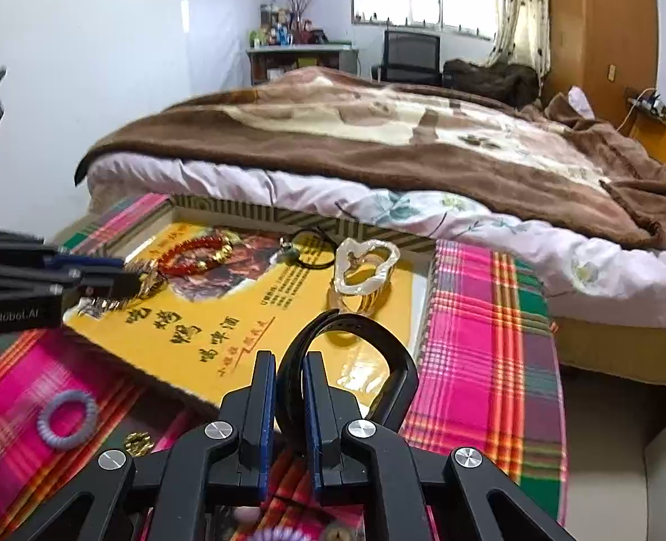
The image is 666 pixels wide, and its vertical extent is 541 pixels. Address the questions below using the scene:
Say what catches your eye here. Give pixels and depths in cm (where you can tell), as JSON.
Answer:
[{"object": "pink-and-green plaid cloth", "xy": [485, 302], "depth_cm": 31.0}, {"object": "smooth black band", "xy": [382, 344]}]

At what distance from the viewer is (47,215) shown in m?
1.075

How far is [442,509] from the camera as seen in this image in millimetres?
65

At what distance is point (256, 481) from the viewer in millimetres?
65

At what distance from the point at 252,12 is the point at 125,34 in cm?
127.2

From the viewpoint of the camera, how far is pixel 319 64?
2.247 metres

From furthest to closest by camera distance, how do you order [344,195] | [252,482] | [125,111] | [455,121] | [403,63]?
[403,63] → [125,111] → [455,121] → [344,195] → [252,482]

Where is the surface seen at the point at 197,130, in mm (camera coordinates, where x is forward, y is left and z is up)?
(781, 336, 361)

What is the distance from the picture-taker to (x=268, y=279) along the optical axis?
31.8cm

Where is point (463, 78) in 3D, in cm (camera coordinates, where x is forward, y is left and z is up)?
(191.7, -90.5, 125.4)

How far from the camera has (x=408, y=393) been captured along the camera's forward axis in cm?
12.4

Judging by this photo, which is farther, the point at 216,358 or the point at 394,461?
the point at 216,358

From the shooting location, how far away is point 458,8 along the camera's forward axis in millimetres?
1955

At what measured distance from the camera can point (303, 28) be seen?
7.303ft

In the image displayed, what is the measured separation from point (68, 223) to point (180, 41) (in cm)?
121.1

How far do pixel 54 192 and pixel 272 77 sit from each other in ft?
5.893

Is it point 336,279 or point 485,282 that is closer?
point 336,279

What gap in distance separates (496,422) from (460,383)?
0.043 m
